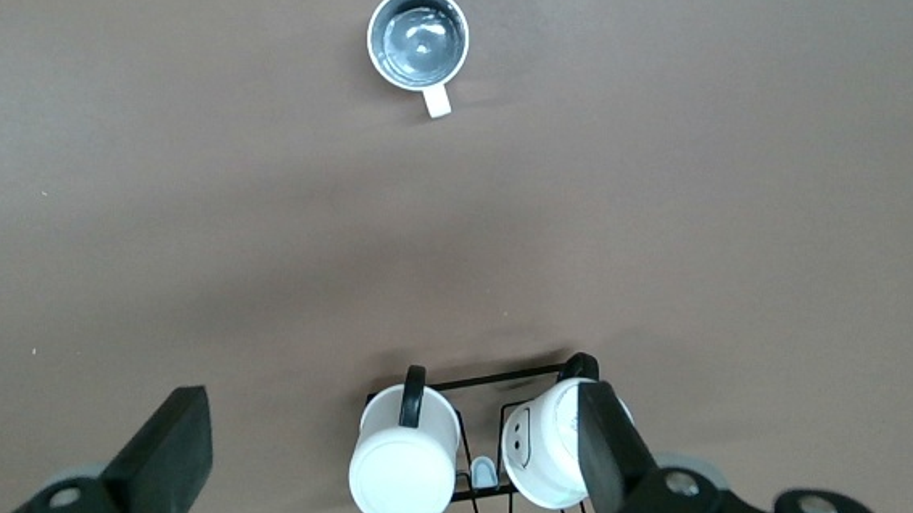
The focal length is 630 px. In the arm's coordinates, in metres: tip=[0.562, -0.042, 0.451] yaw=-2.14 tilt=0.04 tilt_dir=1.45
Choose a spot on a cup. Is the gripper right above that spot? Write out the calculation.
Cup: at (419, 28)
Spot straight below the gripper: (437, 167)
Gap right in the picture: about -0.014 m
Gap up in the picture: about 0.132 m
Picture right, in the arm's axes = (cos(yaw), sin(yaw)) = (cos(-2.14), sin(-2.14)) = (-0.539, -0.842)
Picture up, in the arm's axes = (-sin(yaw), cos(yaw)) = (0.842, -0.539)
Move = gap right * picture right + gap up * picture up = -0.014 * (-0.539, -0.842) + 0.132 * (0.842, -0.539) = (0.119, -0.059) m
New position = tip + move = (0.562, -0.042) + (0.119, -0.059) = (0.681, -0.101) m
Length of the move = sqrt(0.119^2 + (-0.059)^2) = 0.133 m
Lined up (within 0.02 m)? 0.133 >= 0.02, so no
